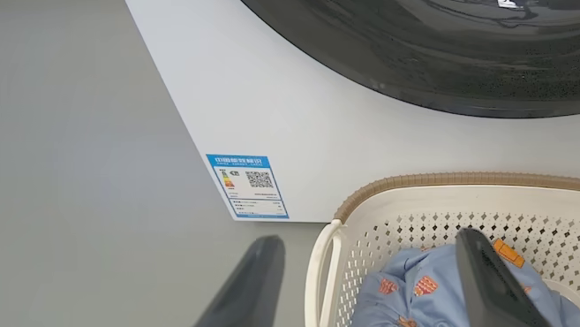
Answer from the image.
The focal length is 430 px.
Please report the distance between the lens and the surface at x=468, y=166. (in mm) 397
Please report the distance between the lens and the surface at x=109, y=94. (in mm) 796
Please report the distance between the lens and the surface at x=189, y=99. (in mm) 405
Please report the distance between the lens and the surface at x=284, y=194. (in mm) 479
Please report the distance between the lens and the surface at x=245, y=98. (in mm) 388
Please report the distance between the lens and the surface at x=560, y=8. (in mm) 248
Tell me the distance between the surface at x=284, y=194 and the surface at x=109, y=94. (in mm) 454
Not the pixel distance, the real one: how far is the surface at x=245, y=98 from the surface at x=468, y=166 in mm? 214
